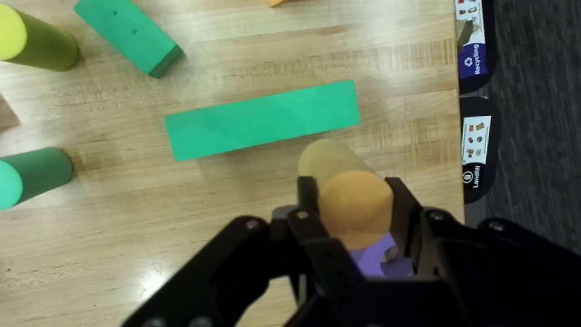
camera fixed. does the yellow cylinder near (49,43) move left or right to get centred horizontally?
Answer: right
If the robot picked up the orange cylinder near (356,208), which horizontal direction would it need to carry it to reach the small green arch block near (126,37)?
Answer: left
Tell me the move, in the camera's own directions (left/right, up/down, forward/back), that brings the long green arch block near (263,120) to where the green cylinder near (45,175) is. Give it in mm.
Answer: left by 181 mm, down by 43 mm, forward by 15 mm
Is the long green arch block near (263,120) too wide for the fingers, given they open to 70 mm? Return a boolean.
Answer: false
